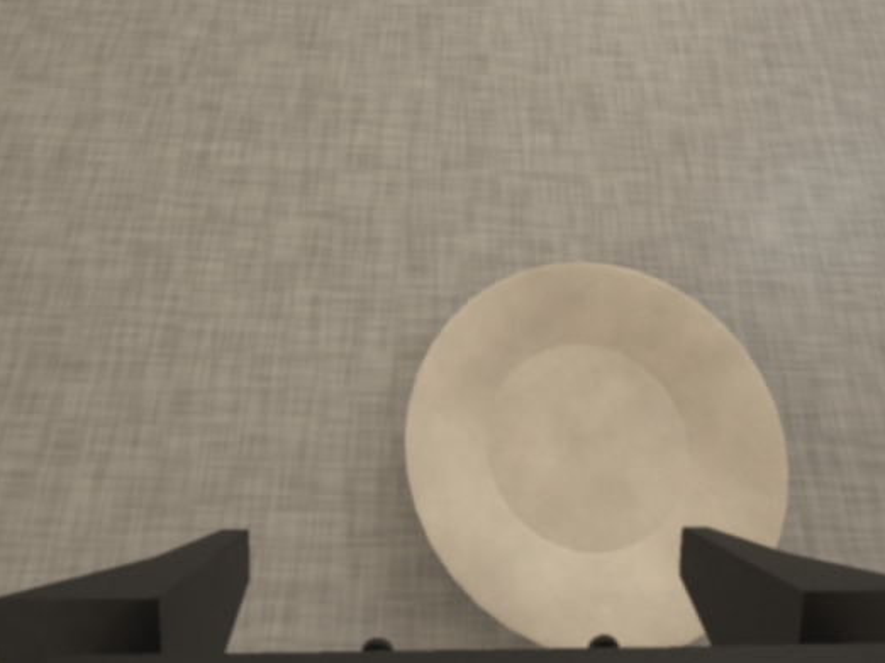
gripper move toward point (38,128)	22.1 centimetres left, 12.7 centimetres up, 20.6 centimetres forward.
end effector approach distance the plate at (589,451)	12.1 centimetres.
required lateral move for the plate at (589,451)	Right.
